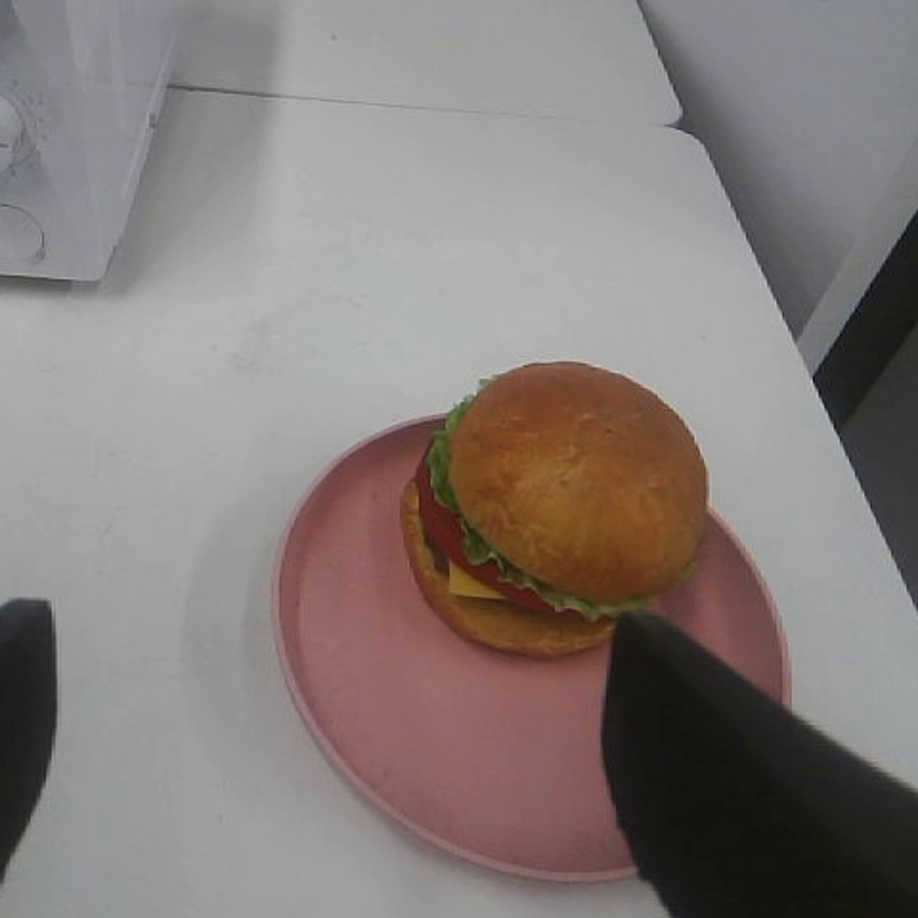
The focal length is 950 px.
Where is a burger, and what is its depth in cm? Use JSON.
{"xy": [572, 502], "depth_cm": 32.5}
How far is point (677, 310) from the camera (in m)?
0.538
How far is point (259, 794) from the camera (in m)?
0.340
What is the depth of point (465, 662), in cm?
37.0
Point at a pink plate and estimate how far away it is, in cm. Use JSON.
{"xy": [381, 670], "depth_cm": 36.6}
